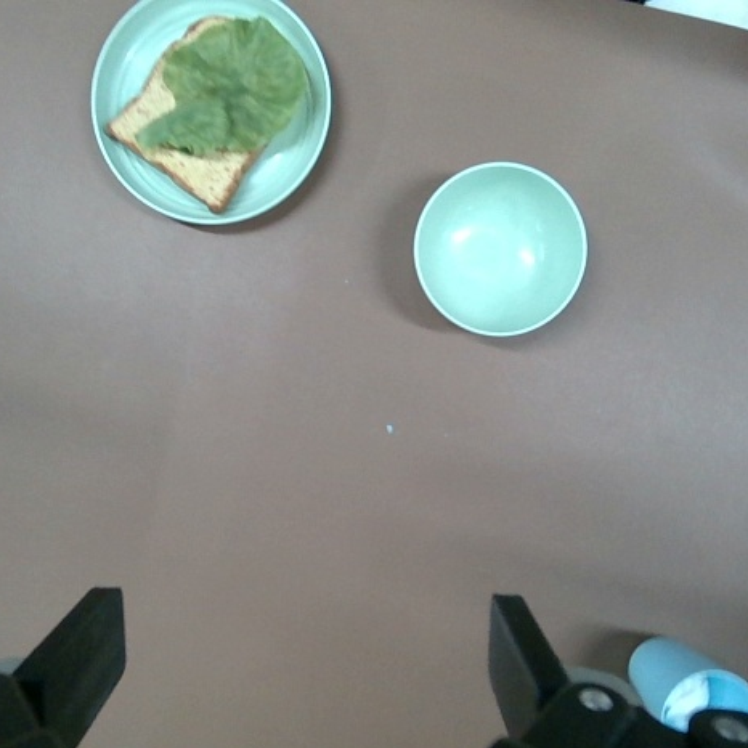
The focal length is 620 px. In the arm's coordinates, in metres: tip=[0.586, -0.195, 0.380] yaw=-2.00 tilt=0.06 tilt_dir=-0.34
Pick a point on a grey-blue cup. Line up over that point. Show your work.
Grey-blue cup: at (679, 682)
Going straight down, the gripper lands at: (339, 452)
Gap right in the image ≈ 0.256 m
Gap up in the image ≈ -0.172 m
Image right, in the arm's axes = (cos(yaw), sin(yaw)) = (cos(-2.00), sin(-2.00)) = (-0.416, -0.909)
Image up, in the arm's axes = (-sin(yaw), cos(yaw)) = (0.909, -0.416)
Move = gap right × image right + gap up × image up = 0.256 × (-0.416, -0.909) + (-0.172) × (0.909, -0.416) = (-0.263, -0.161) m
Goal = tip + move = (0.586, -0.195) + (-0.263, -0.161) = (0.323, -0.356) m
Length of the move = √((-0.263)² + (-0.161)²) = 0.308 m
Already lined up (within 0.02 m)? 0.308 ≥ 0.02, so no
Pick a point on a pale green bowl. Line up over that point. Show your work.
Pale green bowl: at (500, 241)
Going straight down, the gripper lands at: (339, 452)
Gap right in the image ≈ 0.140 m
Gap up in the image ≈ 0.177 m
Image right, in the arm's axes = (cos(yaw), sin(yaw)) = (cos(-2.00), sin(-2.00)) = (-0.416, -0.909)
Image up, in the arm's axes = (-sin(yaw), cos(yaw)) = (0.909, -0.416)
Move = gap right × image right + gap up × image up = 0.140 × (-0.416, -0.909) + 0.177 × (0.909, -0.416) = (0.103, -0.201) m
Goal = tip + move = (0.586, -0.195) + (0.103, -0.201) = (0.689, -0.396) m
Length of the move = √(0.103² + (-0.201)²) = 0.226 m
Already lined up (within 0.02 m)? 0.226 ≥ 0.02, so no
